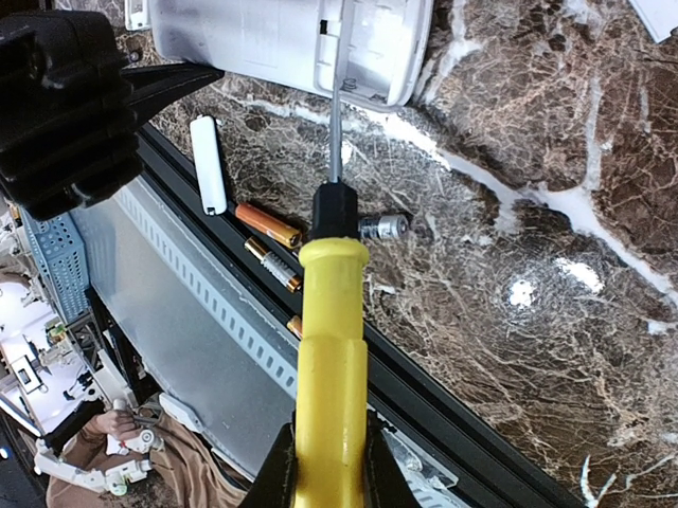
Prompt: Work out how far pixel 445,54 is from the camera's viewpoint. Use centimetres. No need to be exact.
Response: Approximately 11 cm.

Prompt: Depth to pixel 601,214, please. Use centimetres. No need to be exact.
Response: About 10 cm from the camera.

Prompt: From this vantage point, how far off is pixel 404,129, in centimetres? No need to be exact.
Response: Maybe 13 cm.

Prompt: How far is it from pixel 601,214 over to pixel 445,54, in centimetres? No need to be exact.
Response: roughly 8 cm

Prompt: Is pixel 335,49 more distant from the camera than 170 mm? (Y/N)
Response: N

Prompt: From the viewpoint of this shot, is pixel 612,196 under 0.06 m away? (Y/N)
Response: N

